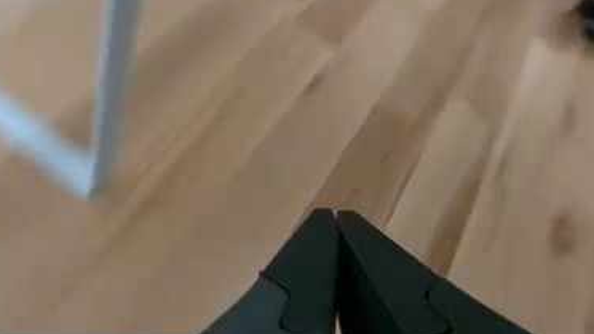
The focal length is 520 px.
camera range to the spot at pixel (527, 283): 0.314 metres
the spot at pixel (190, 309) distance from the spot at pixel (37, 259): 0.070 metres
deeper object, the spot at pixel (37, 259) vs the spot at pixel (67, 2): the spot at pixel (67, 2)
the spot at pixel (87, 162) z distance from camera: 0.256 metres
